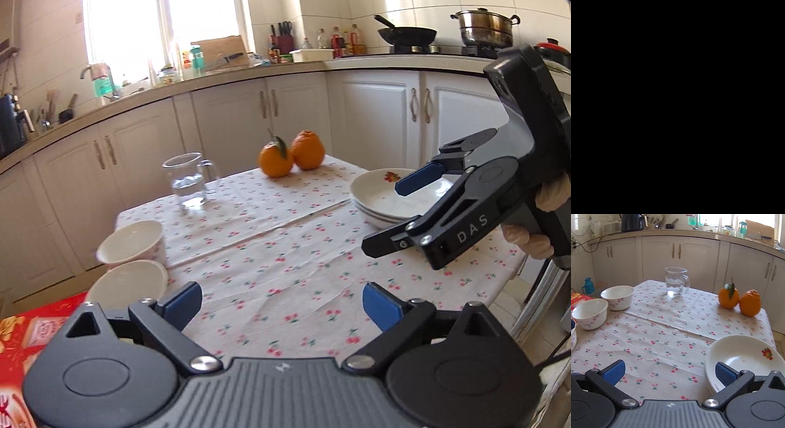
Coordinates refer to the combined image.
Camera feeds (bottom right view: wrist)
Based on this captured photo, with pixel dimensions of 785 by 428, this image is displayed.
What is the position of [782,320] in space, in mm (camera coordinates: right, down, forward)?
(1009, -21, 1075)

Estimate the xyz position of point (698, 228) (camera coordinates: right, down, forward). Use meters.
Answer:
(0.238, -1.042, 1.320)

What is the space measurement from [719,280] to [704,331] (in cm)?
93.5

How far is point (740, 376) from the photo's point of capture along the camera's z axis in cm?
8.3

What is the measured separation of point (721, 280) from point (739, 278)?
16.4 cm

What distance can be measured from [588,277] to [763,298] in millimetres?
1904

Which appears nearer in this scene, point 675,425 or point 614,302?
point 675,425

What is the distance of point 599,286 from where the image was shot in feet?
5.194

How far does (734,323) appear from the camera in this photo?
1.328ft

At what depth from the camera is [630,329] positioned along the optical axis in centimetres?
34.6

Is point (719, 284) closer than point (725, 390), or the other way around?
point (725, 390)

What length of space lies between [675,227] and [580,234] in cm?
119.7

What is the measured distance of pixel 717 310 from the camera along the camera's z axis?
46.2 cm

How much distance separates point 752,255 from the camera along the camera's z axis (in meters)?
0.932

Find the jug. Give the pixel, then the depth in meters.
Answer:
[675, 281], 0.493 meters

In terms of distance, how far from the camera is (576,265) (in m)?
1.326

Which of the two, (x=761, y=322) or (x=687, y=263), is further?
(x=687, y=263)

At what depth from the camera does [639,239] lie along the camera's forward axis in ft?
3.935
